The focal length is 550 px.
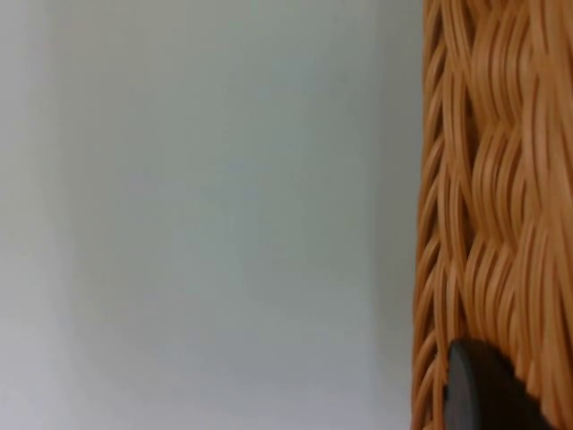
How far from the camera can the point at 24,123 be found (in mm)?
274

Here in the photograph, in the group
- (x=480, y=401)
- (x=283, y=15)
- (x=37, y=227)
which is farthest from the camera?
(x=283, y=15)

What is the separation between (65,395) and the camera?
0.274 metres

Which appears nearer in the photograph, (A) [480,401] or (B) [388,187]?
(A) [480,401]

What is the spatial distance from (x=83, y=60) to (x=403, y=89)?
0.190 meters

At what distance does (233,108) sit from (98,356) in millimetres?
151

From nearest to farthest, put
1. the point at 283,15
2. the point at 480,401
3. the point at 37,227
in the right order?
1. the point at 480,401
2. the point at 37,227
3. the point at 283,15

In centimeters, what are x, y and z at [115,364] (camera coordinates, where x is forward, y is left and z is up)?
(28.3, 8.9, -7.1)

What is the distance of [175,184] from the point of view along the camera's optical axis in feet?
0.976

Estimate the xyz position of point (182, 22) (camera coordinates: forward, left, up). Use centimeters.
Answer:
(30.3, 5.9, 11.1)

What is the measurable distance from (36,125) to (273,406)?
194 millimetres

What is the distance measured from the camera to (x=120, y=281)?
0.286m

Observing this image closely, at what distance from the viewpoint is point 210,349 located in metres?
0.300

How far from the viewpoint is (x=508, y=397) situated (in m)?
0.115

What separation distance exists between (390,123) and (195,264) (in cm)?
15.1

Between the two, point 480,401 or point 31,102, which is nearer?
point 480,401

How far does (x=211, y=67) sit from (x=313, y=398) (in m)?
0.197

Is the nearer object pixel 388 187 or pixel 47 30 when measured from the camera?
pixel 47 30

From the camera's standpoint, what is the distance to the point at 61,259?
276mm

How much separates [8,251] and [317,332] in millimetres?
169

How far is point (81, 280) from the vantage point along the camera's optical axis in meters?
0.279

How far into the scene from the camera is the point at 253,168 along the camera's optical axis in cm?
31.3

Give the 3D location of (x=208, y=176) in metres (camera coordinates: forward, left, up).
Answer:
(0.304, 0.045, 0.027)
